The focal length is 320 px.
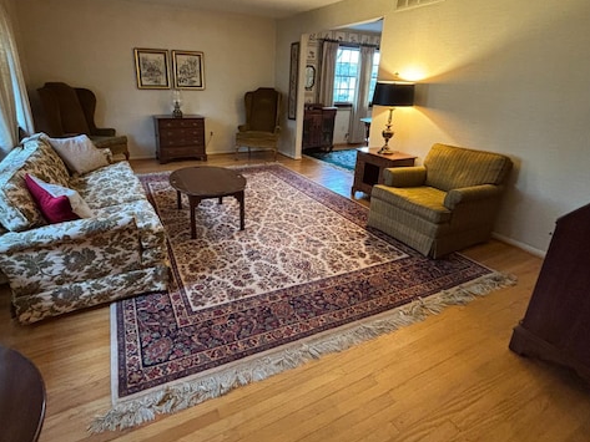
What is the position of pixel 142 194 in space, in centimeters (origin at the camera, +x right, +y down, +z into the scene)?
(-137, -24, 276)

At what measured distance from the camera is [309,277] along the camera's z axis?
244cm

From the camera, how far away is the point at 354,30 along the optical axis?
617 cm

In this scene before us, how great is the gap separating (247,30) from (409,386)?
18.8 ft

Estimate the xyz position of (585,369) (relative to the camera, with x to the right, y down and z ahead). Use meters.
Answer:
(1.33, 0.67, 1.69)

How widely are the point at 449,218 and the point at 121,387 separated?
8.07ft

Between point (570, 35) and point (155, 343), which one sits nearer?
point (155, 343)

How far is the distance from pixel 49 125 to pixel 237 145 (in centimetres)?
274

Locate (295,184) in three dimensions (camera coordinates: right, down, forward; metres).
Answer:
(-0.02, -0.51, 4.38)

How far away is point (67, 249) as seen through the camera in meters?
1.77

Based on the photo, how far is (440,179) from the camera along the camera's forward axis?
3.22 metres

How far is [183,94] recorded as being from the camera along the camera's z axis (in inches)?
205

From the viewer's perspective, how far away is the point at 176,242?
2761mm

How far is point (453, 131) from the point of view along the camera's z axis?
3.37 m

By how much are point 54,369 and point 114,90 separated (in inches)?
176

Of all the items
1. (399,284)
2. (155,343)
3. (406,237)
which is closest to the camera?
(155,343)

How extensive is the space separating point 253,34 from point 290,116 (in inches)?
63.0

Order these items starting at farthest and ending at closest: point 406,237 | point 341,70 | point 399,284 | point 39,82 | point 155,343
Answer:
point 341,70, point 39,82, point 406,237, point 399,284, point 155,343

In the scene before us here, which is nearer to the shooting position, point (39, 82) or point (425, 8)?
point (425, 8)

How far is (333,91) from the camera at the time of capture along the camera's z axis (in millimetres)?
6574

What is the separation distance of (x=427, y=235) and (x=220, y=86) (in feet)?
14.5

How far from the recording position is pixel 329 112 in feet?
20.8

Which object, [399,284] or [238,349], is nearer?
[238,349]
